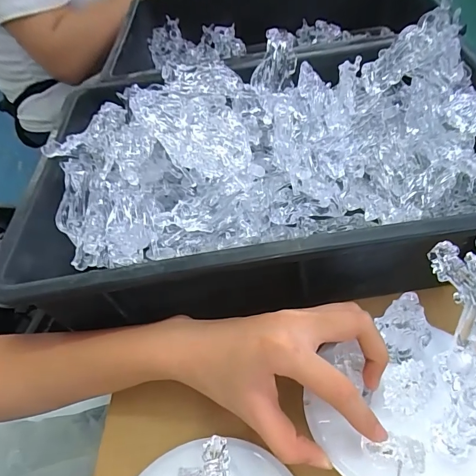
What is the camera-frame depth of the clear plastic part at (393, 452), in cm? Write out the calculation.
Opposite edges: (360, 442), (425, 457)
Actual span parallel to the image plane ≈ 3.8 cm
Span in pixels = √((425 − 360)² + (457 − 442)²) = 67 px
Focal length ≈ 370 px
Depth = focal length × actual span ÷ span in pixels = 370 × 3.8 ÷ 67 = 21.0 cm
